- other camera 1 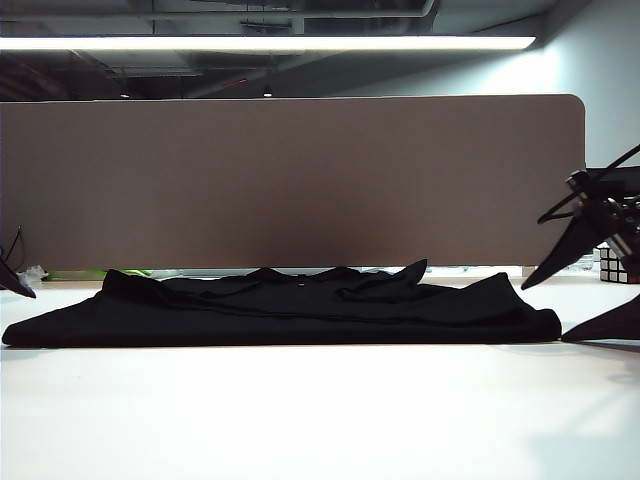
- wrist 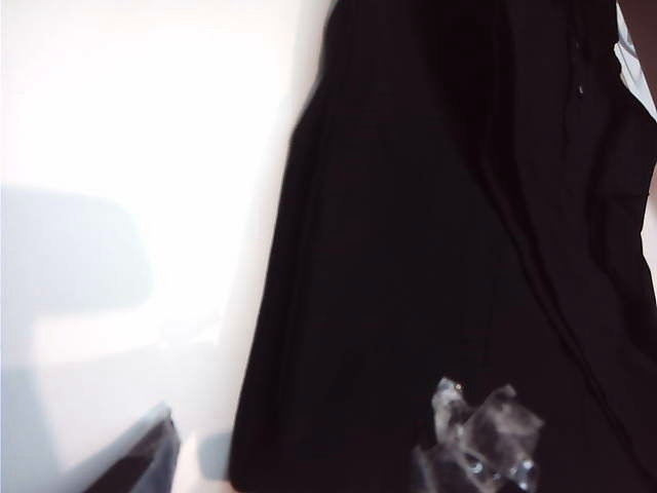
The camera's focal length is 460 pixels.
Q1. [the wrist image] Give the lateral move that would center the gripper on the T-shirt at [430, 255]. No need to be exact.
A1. About 5 cm to the right.

